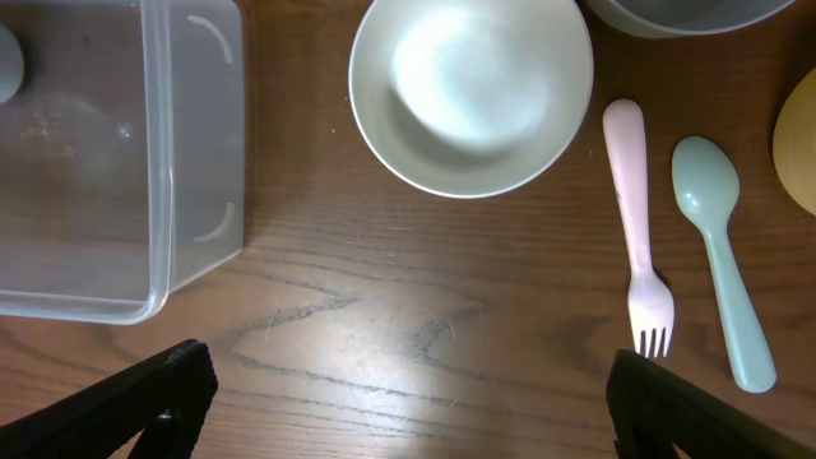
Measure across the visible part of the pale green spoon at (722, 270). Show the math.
Actual size ≈ 15.5 cm
Opposite edges: (697, 137), (746, 390)
Size in the image = √((746 - 697)² + (390 - 137)²) = 258 px
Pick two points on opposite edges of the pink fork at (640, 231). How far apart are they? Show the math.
Actual size ≈ 15.7 cm
Opposite edges: (622, 99), (658, 356)
Size in the image = √((658 - 622)² + (356 - 99)²) = 260 px
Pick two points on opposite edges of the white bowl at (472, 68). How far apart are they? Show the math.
Actual size ≈ 11.6 cm
Opposite edges: (351, 98), (588, 98)
Size in the image = 588 - 351 = 237 px
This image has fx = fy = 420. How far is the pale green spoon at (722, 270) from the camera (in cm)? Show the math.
Depth = focal length · actual size / size in the image = 420 · 15.5 / 258 = 25.2 cm
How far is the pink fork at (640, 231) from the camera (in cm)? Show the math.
Depth = focal length · actual size / size in the image = 420 · 15.7 / 260 = 25.4 cm
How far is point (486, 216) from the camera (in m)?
0.257
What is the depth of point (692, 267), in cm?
24.7
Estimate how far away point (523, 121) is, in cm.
24.3
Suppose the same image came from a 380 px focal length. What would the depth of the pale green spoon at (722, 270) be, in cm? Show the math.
Depth = focal length · actual size / size in the image = 380 · 15.5 / 258 = 22.8 cm
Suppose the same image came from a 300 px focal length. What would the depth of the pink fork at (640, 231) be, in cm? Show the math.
Depth = focal length · actual size / size in the image = 300 · 15.7 / 260 = 18.1 cm
